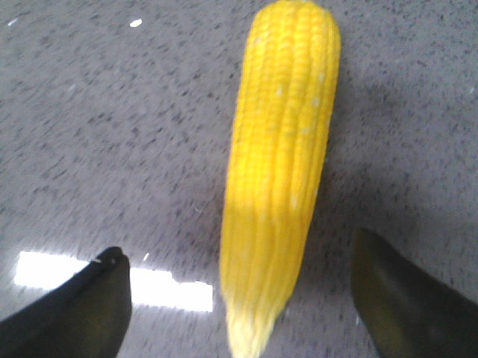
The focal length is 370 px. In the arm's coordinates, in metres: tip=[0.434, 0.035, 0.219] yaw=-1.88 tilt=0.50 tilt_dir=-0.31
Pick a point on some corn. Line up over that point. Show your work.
Corn: at (286, 96)
Where the gripper would land: (245, 255)
Gap right in the image ≈ 0.022 m
Gap up in the image ≈ 0.075 m
Image right, in the arm's axes = (cos(yaw), sin(yaw)) = (cos(-1.88), sin(-1.88)) = (-0.304, -0.953)
Image up, in the arm's axes = (-sin(yaw), cos(yaw)) = (0.953, -0.304)
Move = gap right × image right + gap up × image up = 0.022 × (-0.304, -0.953) + 0.075 × (0.953, -0.304) = (0.065, -0.044) m
Target = tip + move = (0.434, 0.035) + (0.065, -0.044) = (0.499, -0.009) m
Distance to move = √(0.065² + (-0.044)²) = 0.078 m
Lined up already (within 0.02 m)? 0.078 ≥ 0.02, so no
